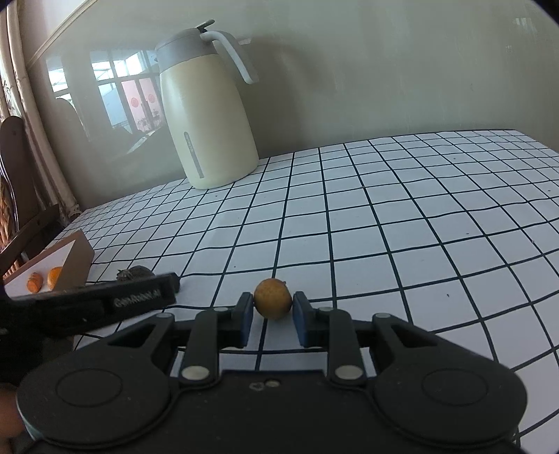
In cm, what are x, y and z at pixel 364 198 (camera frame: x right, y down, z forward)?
(9.9, -4.2, 27.0)

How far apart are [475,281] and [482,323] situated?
0.121ft

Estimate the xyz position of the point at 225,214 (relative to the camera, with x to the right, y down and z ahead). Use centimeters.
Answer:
(-6.1, -2.8, 32.5)

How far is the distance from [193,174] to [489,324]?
43.1cm

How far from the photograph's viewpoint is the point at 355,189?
11.53 inches

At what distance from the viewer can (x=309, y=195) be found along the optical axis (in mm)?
309

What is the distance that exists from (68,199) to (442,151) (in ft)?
3.073

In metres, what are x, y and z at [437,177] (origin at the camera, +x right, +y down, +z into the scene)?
(0.201, -0.073, 0.267)

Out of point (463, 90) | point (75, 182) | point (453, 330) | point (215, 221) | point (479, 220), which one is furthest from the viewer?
point (75, 182)

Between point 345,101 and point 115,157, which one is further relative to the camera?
point 115,157

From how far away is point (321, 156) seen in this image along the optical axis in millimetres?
417

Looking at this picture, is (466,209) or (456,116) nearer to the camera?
(466,209)

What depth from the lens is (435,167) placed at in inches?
11.37

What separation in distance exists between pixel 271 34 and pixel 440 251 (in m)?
0.456

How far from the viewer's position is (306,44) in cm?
37.7

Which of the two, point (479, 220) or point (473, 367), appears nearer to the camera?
point (473, 367)

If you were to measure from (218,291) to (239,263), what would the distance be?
36mm

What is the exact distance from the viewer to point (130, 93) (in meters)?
0.457

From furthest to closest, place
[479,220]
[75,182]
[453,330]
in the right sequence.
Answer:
[75,182], [479,220], [453,330]

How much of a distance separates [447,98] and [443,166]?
238 mm

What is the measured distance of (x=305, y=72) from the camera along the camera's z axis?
40.9cm

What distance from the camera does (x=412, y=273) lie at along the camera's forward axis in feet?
0.548

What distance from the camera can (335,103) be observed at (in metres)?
0.434
